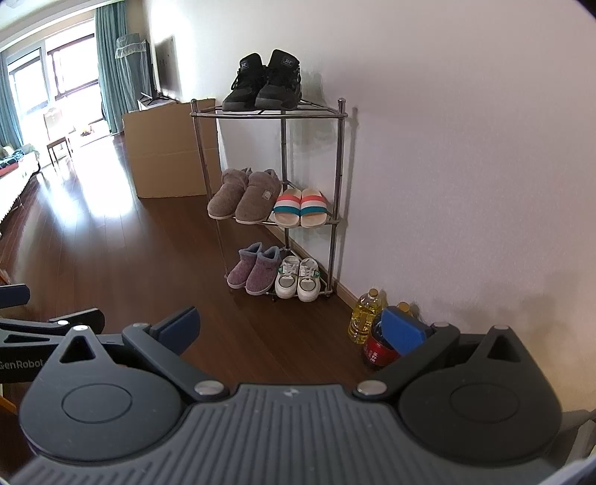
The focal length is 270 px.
- Say whether pixel <134, 89> is located less than 8 feet from the camera that shot this. Reply YES or NO.
- NO
- What's the depth of pixel <176, 36> in this frame, in feet? No need to be exact. Say it as you would aloud.
- six feet
- Please report the distance between the lens and pixel <342, 283>. Answer in feet. No need to be exact. Say it as you would aloud.
- four feet
- Would you say pixel <251, 186> lies more than 6.9 feet from where the camera is? Reply YES or NO.
- NO
- If I'm looking through this camera, how far away is pixel <76, 179>, in feet? No need to be exact. Say it as you would aloud.
- eight feet
